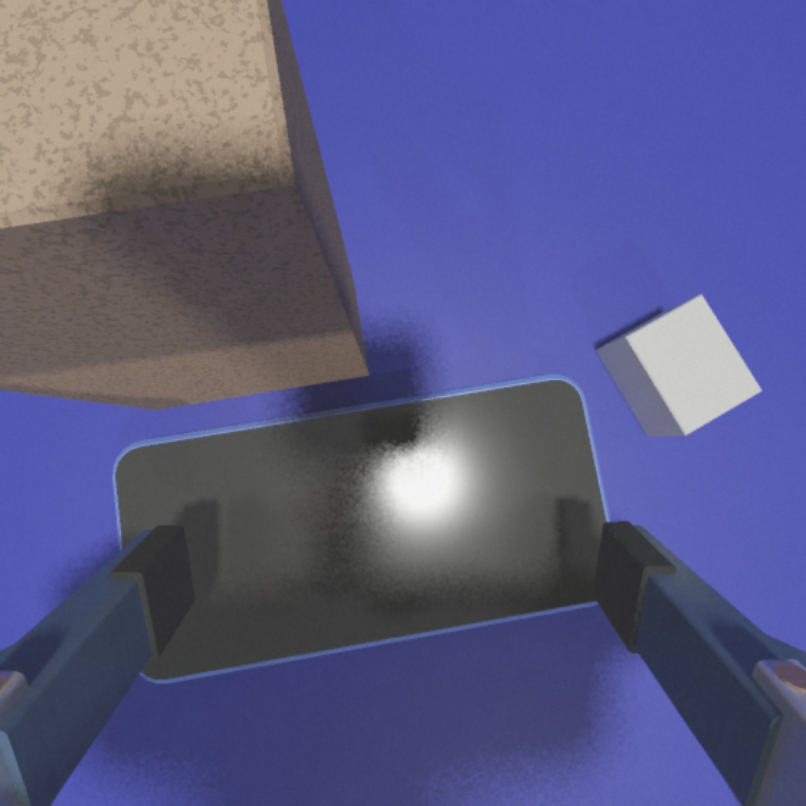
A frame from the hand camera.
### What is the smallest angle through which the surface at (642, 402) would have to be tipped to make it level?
About 90°.

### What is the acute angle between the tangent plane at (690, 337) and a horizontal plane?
About 0°.

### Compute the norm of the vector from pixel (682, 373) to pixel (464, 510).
About 0.076 m.

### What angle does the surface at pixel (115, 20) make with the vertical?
About 90°.

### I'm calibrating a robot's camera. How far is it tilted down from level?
About 85°.

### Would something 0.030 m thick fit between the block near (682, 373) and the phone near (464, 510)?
No.

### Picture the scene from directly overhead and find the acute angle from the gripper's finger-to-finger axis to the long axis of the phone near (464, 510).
About 9°.

